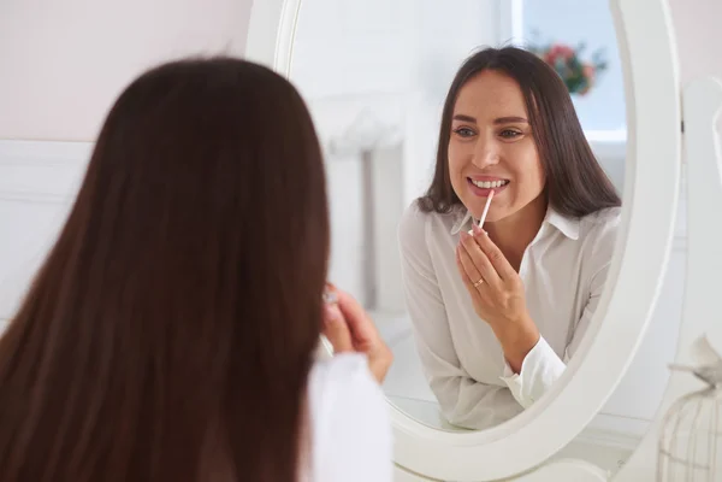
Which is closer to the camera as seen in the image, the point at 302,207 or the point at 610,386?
the point at 302,207

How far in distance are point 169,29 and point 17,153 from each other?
12.9 inches

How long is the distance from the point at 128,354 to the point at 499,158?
0.38 metres

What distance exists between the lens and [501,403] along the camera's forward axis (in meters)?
0.73

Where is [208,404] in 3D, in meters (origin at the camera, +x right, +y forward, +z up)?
(-0.09, 0.48, -0.10)

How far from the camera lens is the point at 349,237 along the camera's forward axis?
819 millimetres

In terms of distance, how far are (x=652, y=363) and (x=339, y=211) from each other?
1.13 feet

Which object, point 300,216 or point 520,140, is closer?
point 300,216

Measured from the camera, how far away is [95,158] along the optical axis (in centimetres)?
52

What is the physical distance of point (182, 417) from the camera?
485 mm

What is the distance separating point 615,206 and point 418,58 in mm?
238

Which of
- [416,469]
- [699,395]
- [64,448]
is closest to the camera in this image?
[64,448]

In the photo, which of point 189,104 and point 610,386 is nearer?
point 189,104

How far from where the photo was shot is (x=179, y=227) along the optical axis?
1.61ft

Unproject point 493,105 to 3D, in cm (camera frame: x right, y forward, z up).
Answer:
(12, 71, 12)

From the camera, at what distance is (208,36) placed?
1.02 metres

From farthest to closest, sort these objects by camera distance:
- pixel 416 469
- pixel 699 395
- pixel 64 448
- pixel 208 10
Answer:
pixel 208 10
pixel 416 469
pixel 699 395
pixel 64 448

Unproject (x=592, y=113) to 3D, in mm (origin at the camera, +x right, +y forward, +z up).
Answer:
(197, 663, 108)

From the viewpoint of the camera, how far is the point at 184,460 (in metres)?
0.48

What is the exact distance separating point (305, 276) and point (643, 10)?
0.36 meters

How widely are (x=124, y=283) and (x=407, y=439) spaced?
38cm

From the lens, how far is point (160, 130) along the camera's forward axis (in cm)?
50

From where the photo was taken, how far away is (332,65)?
831mm
